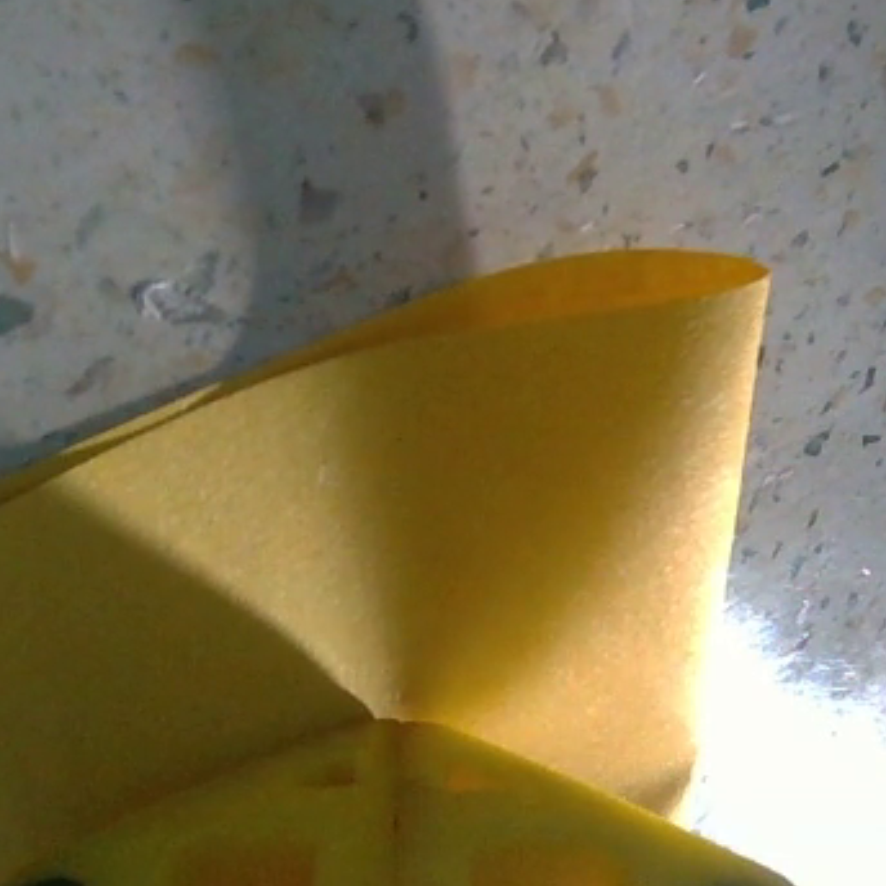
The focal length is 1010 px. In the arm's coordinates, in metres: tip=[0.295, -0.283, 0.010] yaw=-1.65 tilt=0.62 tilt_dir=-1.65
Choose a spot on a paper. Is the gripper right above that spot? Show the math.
Paper: at (459, 513)
Going straight down, the gripper lands at: (388, 772)
Error right in the image ~ 0.006 m
Error up in the image ~ 0.029 m
Image right, in the arm's axes = (cos(yaw), sin(yaw)) = (cos(-1.65), sin(-1.65)) = (-0.079, -0.997)
Image up, in the arm's axes = (-sin(yaw), cos(yaw)) = (0.997, -0.079)
Move = error right * image right + error up * image up = 0.006 * (-0.079, -0.997) + 0.029 * (0.997, -0.079) = (0.028, -0.008) m
New position = tip + move = (0.295, -0.283) + (0.028, -0.008) = (0.323, -0.291) m
Length of the move = sqrt(0.028**2 + (-0.008)**2) = 0.029 m
Lined up (within 0.02 m)? 0.029 >= 0.02, so no
